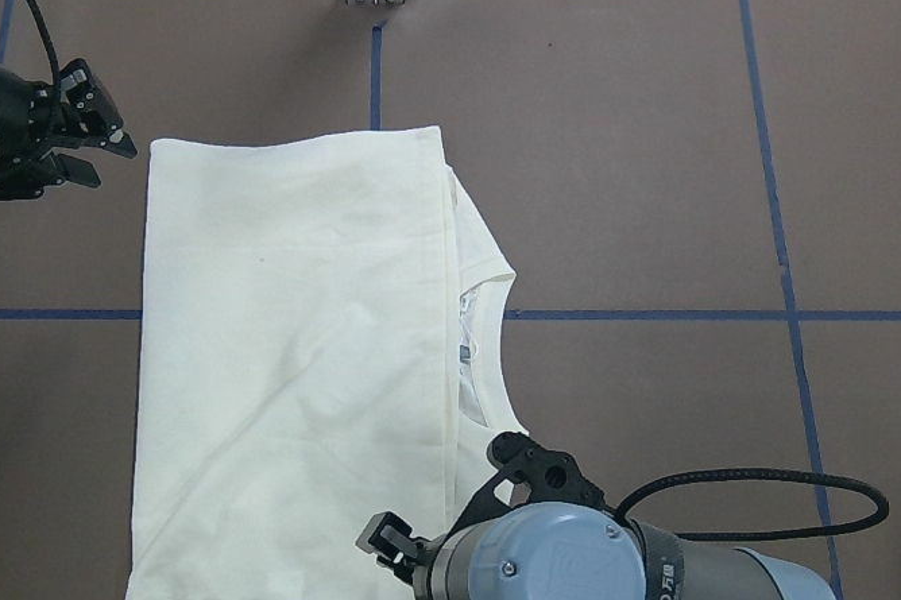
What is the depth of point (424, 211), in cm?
93.2
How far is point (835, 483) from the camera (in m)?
0.833
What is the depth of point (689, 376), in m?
0.885
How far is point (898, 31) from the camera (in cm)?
102.7
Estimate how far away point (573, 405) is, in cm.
86.7
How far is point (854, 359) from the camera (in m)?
0.891
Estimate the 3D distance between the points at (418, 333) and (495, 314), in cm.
7.7
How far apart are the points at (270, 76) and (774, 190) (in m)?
0.535
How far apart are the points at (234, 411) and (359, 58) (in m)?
0.425
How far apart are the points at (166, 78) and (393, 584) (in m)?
0.588
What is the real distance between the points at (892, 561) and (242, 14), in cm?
85.1
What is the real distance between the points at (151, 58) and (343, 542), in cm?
57.7
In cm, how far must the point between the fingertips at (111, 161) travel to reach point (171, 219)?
15.3
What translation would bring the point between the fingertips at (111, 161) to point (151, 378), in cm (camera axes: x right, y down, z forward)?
0.8, 17.0, 9.5
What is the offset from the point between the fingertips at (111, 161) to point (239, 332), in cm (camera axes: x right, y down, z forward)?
8.3, 12.6, 12.4
